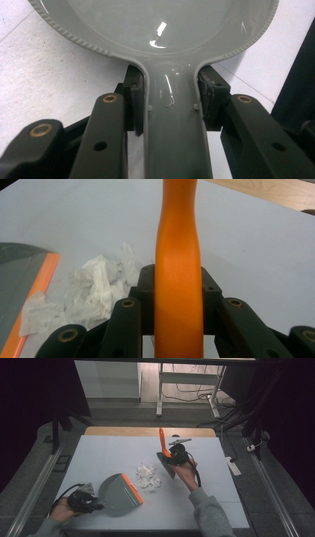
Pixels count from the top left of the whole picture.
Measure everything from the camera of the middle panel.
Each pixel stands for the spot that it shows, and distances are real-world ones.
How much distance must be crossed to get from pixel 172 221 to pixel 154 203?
0.195m

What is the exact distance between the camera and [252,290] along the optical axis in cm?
17.9

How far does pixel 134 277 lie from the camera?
0.198m

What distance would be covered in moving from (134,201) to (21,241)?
0.657 feet

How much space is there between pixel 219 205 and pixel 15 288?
31.7 centimetres

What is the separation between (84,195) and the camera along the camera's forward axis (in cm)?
30.1

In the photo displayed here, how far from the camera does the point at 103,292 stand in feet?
0.570

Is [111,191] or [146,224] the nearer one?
[146,224]

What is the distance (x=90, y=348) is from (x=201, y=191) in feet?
0.893

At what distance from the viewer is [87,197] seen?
29.6 centimetres

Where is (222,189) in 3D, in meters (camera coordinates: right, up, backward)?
(0.105, 0.127, -0.259)

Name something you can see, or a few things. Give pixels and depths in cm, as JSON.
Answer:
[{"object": "paper", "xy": [93, 287], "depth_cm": 17.8}]

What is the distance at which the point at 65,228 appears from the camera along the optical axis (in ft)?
0.871

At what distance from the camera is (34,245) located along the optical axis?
10.10 inches

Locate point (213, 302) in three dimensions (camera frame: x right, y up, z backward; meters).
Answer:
(0.027, -0.017, -0.077)

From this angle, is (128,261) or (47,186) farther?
(47,186)

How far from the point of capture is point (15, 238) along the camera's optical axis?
0.891ft
